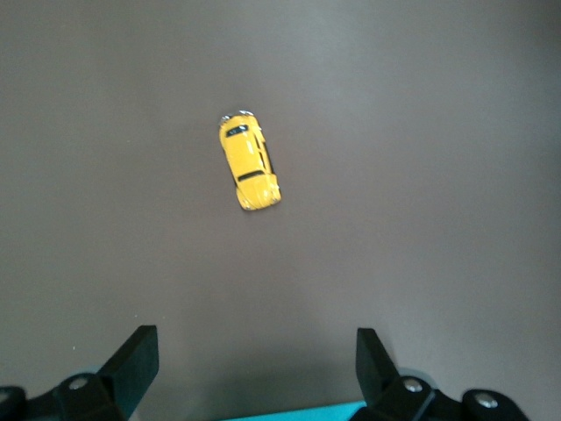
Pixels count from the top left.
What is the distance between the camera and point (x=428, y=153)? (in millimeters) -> 382 millimeters
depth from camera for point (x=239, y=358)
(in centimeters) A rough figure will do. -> 42 centimeters
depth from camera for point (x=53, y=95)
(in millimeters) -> 400 millimeters
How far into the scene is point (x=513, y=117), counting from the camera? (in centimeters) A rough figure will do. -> 37 centimeters
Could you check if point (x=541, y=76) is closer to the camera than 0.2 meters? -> no
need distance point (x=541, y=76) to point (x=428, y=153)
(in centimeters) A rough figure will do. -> 14 centimeters
